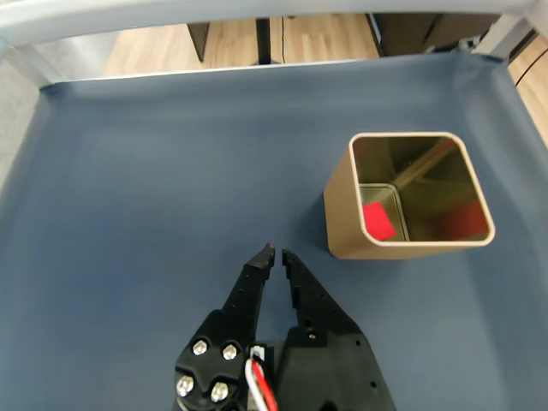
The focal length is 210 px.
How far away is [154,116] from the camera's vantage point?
29.9cm

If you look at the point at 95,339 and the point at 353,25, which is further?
the point at 353,25

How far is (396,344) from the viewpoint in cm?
18.6

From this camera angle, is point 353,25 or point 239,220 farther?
point 353,25

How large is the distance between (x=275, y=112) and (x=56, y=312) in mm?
332

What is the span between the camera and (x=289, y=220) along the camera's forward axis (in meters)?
0.24

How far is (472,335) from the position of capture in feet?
0.61

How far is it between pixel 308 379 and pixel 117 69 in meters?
2.05

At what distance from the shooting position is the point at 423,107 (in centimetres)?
28.2

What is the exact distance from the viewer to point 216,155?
0.28m

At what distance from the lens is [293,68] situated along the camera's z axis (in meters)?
0.31

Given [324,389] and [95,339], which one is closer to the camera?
[324,389]

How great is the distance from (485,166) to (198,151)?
1.165 ft

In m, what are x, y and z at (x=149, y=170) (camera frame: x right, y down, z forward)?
(-0.152, -0.044, 0.270)

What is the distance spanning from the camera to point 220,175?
26.4cm

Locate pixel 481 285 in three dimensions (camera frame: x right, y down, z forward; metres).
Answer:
(0.207, 0.078, 0.201)

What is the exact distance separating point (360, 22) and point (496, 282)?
2.26 metres
